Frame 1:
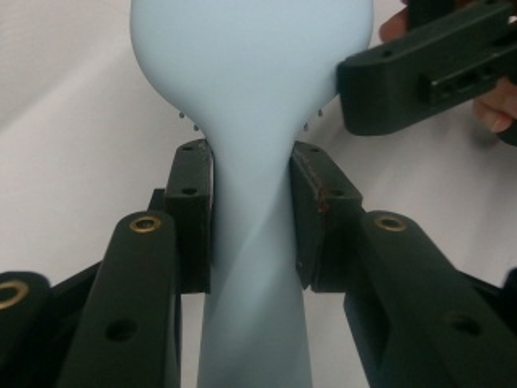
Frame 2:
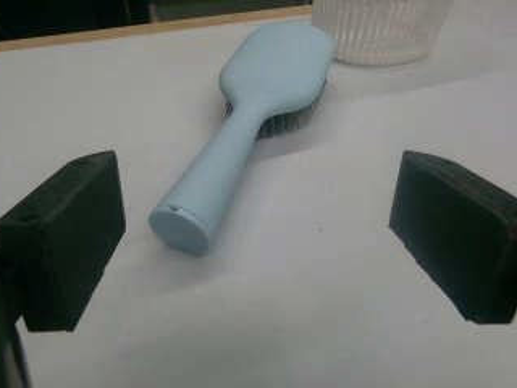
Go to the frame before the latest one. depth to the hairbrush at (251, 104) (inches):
4
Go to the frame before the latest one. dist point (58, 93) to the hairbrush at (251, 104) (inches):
6
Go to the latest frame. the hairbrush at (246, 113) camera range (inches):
8
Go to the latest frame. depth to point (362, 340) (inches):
6
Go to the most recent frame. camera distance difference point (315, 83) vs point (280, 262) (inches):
3
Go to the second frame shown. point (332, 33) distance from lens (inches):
13
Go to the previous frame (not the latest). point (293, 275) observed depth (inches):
4
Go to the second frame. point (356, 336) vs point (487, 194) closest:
point (487, 194)
